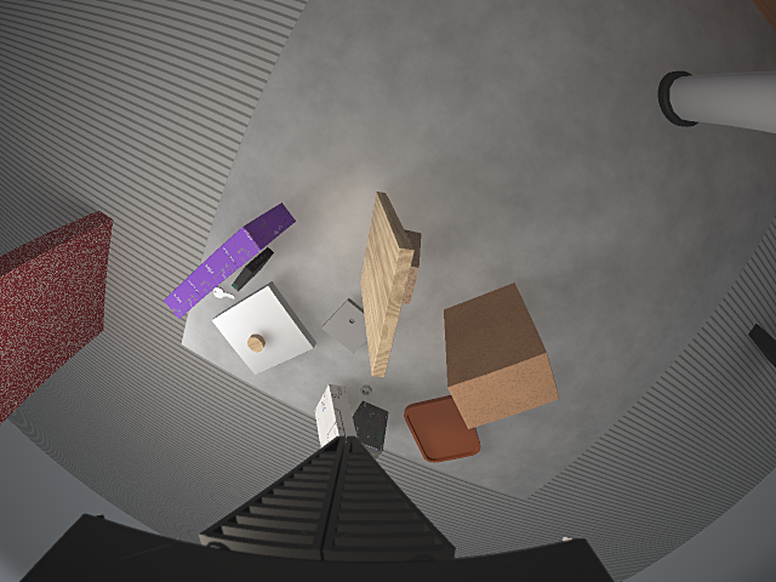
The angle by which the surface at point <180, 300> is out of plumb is 90°.
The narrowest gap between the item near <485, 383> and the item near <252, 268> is 29.3 cm.
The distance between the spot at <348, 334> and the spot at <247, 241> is 25.9 cm.
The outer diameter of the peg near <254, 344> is 3.1 cm.
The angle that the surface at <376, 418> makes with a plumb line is 0°.
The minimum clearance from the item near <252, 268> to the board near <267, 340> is 2.7 cm.
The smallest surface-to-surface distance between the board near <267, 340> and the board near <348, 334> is 3.1 cm.
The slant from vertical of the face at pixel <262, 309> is 90°.
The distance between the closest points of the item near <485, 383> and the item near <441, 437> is 10.9 cm.
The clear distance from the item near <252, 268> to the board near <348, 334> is 14.2 cm.
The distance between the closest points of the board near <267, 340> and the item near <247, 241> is 4.8 cm.
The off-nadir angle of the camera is 26°.
